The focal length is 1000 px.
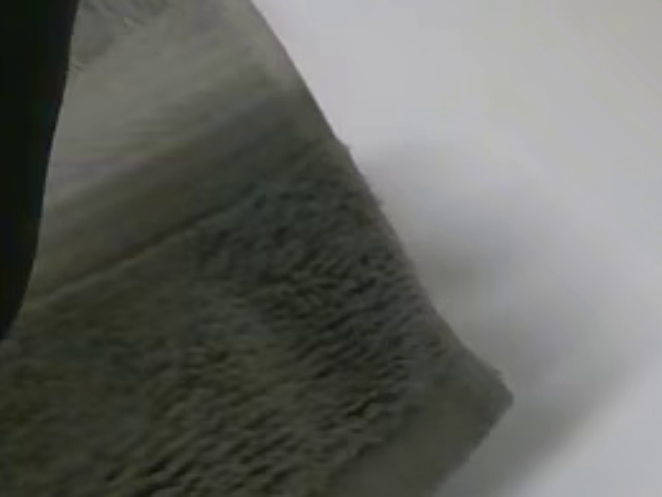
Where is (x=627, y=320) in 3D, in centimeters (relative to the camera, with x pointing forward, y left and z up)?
(28.5, -8.7, -2.1)

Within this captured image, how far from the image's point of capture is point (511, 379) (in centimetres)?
24.0

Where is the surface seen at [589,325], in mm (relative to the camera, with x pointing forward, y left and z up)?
(273, -72, -22)

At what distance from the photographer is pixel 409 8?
1.157 feet

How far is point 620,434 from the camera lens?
0.247 m

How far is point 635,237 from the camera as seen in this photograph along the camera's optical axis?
32.7 cm

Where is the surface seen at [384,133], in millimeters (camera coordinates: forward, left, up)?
(291, -16, 33)

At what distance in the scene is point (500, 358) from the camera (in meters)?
0.244

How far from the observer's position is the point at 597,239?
310 mm

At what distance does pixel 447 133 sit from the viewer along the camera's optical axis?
0.309 meters

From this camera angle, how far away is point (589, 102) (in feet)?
1.250

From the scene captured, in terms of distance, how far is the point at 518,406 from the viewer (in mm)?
234

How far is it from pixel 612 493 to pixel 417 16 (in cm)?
18.7
